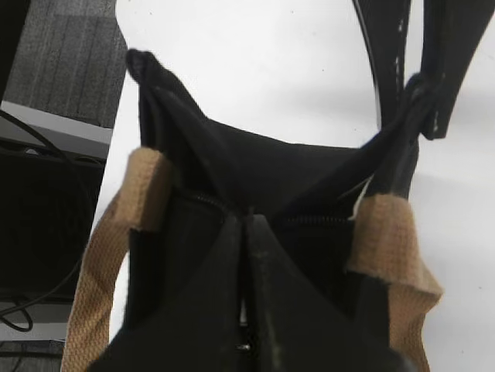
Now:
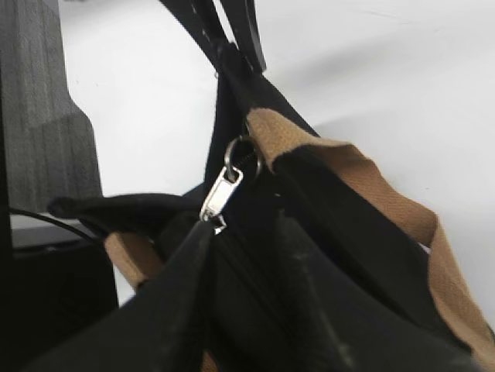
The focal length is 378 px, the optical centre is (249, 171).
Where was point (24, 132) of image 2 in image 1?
[47, 14]
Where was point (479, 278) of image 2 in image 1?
out of view
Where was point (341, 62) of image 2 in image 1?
hidden
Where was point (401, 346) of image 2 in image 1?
on the gripper
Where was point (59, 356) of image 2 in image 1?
on the gripper
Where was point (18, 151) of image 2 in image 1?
[35, 31]
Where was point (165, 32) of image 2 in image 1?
out of view
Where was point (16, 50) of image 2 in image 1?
out of view
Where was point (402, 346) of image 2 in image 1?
on the gripper
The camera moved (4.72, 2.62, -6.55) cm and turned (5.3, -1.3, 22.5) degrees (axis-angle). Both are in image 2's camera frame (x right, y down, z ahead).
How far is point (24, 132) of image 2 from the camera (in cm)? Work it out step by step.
Same point in image 1: (47, 14)
Lens distortion: small
Without the rotation = (47, 14) rotated by (-5.3, 1.3, -22.5) degrees = (26, 138)
Parallax in y = 138 − 132 = 6 px, too small to triangulate
Depth ≈ 141.8 cm
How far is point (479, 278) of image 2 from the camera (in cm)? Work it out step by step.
Same point in image 1: out of view, so can't triangulate
Depth ≈ 31.1 cm
